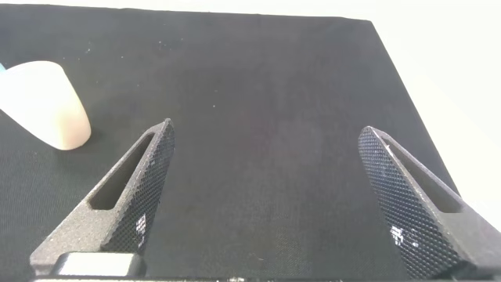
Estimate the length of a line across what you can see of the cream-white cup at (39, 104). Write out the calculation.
Physical size: about 11.3 cm
Edge pixels: (19, 64), (62, 149)
Size in the image = sqrt((62 - 19)^2 + (149 - 64)^2) = 95 px
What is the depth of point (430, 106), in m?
0.436
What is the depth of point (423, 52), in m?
0.550
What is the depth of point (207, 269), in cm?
25.8
